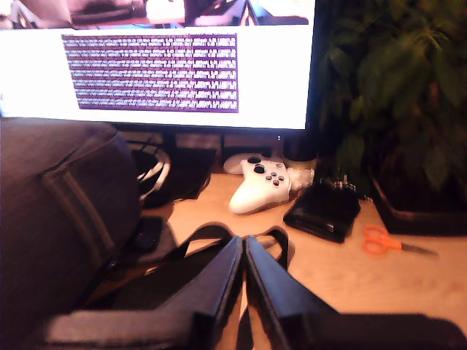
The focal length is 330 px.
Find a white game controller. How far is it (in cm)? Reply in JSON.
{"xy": [258, 186], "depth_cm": 54.1}
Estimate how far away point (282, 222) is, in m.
0.52
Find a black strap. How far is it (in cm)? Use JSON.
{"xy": [211, 245], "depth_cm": 46.1}
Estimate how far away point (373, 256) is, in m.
0.46
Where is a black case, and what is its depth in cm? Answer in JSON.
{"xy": [323, 211], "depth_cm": 51.5}
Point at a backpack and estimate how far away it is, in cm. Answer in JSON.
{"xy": [58, 219], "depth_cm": 34.1}
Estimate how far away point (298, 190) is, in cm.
57.9
